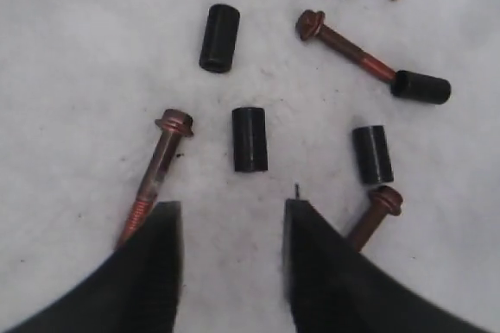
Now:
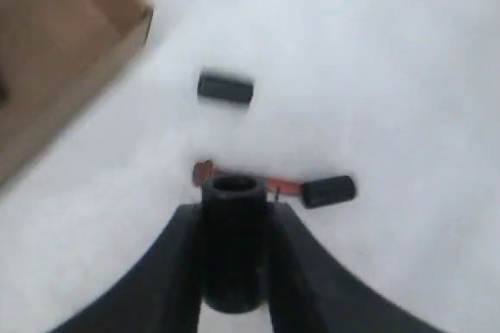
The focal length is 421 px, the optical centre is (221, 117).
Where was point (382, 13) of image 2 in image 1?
out of view
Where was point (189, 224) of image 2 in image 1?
on the gripper
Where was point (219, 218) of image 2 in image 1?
moved
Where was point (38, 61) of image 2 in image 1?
out of view
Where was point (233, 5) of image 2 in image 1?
out of view
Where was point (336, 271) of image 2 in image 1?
on the gripper
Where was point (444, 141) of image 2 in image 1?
out of view
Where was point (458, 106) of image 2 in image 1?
out of view
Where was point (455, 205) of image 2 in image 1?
out of view
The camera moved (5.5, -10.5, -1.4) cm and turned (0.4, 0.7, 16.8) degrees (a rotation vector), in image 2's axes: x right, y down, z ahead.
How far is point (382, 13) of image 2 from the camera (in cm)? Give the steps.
Same point in image 1: out of view, so can't triangulate
Estimated depth ≈ 36.5 cm
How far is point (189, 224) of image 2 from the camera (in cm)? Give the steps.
Same point in image 1: it moves with the camera, so can't triangulate
Estimated depth ≈ 9.9 cm
